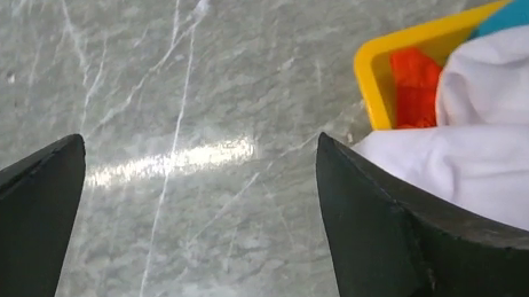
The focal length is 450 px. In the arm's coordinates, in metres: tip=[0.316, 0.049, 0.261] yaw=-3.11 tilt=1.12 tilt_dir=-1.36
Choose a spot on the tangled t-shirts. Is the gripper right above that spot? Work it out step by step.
Tangled t-shirts: at (491, 134)
Going straight down, the gripper lands at: (312, 172)
Offset right in the image ≈ 0.119 m
Offset up in the image ≈ 0.017 m
Image right, in the arm's axes = (cos(yaw), sin(yaw)) = (cos(-3.11), sin(-3.11)) = (-1.000, -0.032)
Image up, in the arm's axes = (-sin(yaw), cos(yaw)) = (0.032, -1.000)
Move = offset right × image right + offset up × image up = 0.119 × (-1.000, -0.032) + 0.017 × (0.032, -1.000) = (-0.118, -0.021) m
Target = tip + move = (0.316, 0.049) + (-0.118, -0.021) = (0.198, 0.028) m
Length of the move = √((-0.118)² + (-0.021)²) = 0.120 m
Lined up (within 0.02 m)? 0.120 ≥ 0.02, so no
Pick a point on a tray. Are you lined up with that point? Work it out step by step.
Tray: at (382, 62)
Going straight down, the gripper lands at: (312, 172)
Offset right in the image ≈ 0.061 m
Offset up in the image ≈ 0.075 m
Image right, in the arm's axes = (cos(yaw), sin(yaw)) = (cos(-3.11), sin(-3.11)) = (-1.000, -0.032)
Image up, in the arm's axes = (-sin(yaw), cos(yaw)) = (0.032, -1.000)
Move = offset right × image right + offset up × image up = 0.061 × (-1.000, -0.032) + 0.075 × (0.032, -1.000) = (-0.059, -0.077) m
Target = tip + move = (0.316, 0.049) + (-0.059, -0.077) = (0.257, -0.028) m
Length of the move = √((-0.059)² + (-0.077)²) = 0.097 m
Lined up (within 0.02 m)? 0.097 ≥ 0.02, so no
